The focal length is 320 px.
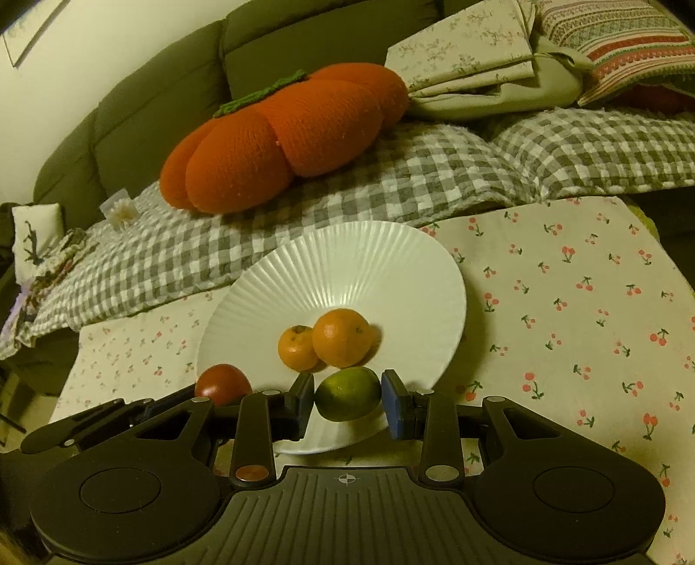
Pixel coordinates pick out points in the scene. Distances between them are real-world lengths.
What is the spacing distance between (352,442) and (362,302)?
5.37 inches

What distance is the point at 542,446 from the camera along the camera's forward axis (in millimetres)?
60

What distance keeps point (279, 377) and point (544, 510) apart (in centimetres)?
22.1

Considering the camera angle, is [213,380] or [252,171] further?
[252,171]

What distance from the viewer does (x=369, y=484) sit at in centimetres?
5.5

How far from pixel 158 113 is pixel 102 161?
31.5 cm

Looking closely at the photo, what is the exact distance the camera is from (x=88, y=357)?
39.5 cm

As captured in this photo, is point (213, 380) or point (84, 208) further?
point (84, 208)

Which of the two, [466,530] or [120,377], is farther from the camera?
[120,377]

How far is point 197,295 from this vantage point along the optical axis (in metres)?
0.374

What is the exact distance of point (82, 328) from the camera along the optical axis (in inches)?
16.69

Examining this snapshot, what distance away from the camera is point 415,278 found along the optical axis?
24.4 cm

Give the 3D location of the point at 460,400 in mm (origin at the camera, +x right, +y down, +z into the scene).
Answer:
(71, 64, 193)

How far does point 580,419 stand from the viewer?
0.151 m

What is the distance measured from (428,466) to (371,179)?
324 millimetres

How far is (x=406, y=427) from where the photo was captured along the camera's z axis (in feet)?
0.314

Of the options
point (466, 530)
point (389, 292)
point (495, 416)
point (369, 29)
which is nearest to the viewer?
point (466, 530)

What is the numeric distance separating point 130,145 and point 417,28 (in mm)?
895

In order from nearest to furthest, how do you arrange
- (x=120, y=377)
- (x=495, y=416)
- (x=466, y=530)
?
1. (x=466, y=530)
2. (x=495, y=416)
3. (x=120, y=377)

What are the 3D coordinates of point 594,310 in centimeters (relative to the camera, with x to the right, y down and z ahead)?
(18.3, 0.7, 19.1)

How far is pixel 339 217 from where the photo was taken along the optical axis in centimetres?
33.0

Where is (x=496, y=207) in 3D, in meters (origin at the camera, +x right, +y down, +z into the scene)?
(0.142, -0.090, 0.282)

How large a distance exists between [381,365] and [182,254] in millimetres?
306
